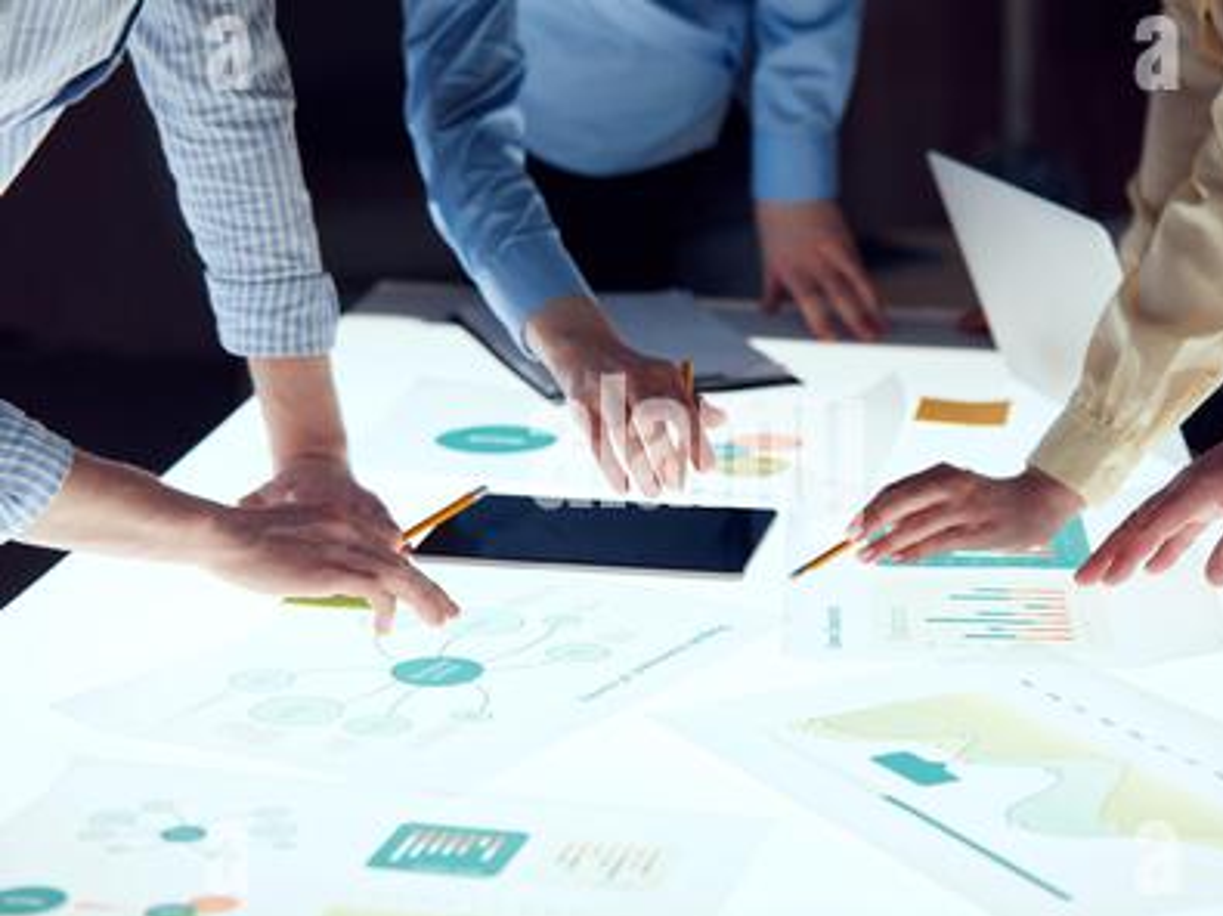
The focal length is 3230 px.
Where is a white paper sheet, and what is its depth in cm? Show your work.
Location: (431, 679)
Endpoints: (66, 710), (760, 623)
Apparent size = sqrt((760 - 66)^2 + (710 - 623)^2) = 699 px
Physical size: about 31.1 cm
Depth = focal length * physical size / apparent size = 3230 * 31.1 / 699 = 143.7 cm
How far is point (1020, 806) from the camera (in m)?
1.329
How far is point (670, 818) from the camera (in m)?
1.324
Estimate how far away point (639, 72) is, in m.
2.082
